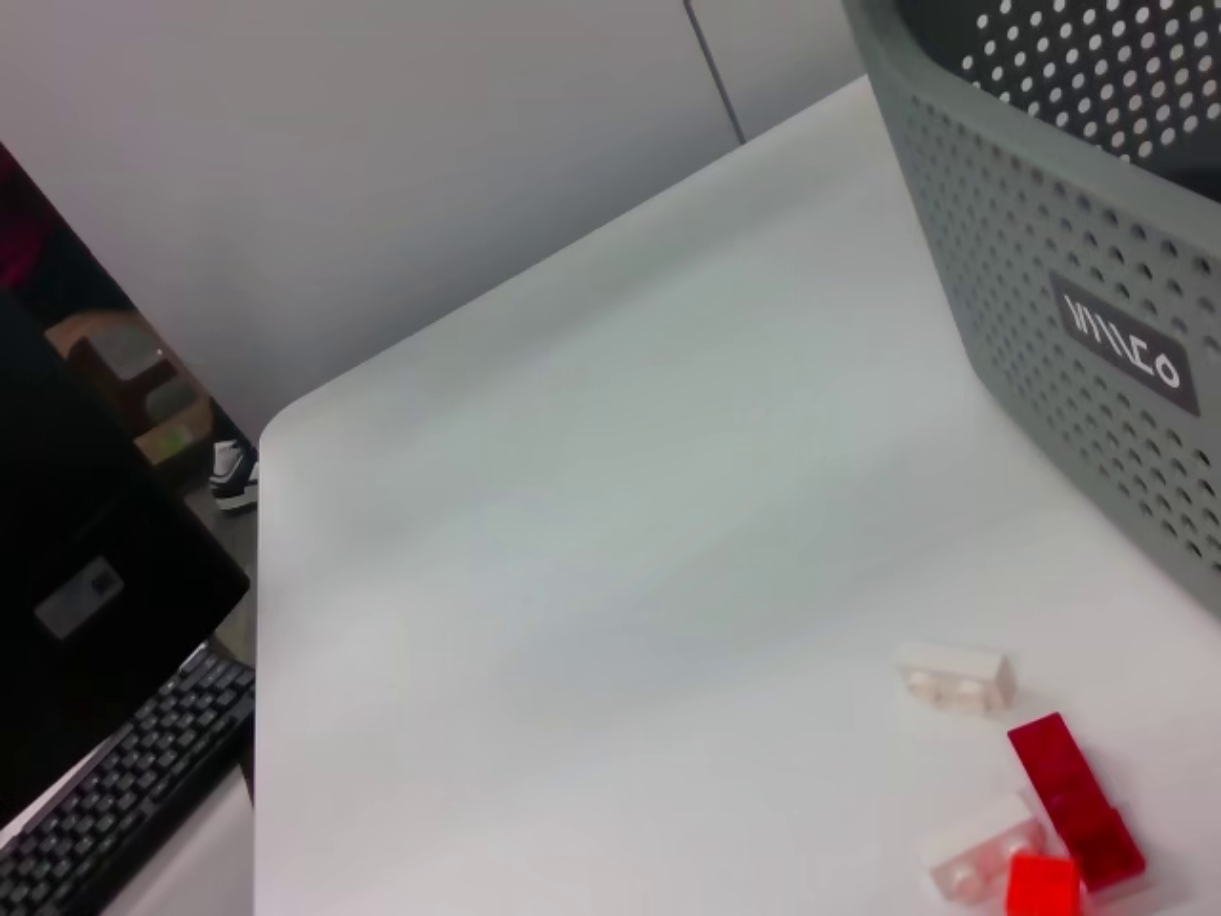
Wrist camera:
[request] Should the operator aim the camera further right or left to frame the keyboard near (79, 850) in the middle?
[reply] left
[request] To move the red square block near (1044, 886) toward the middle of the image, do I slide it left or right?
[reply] left
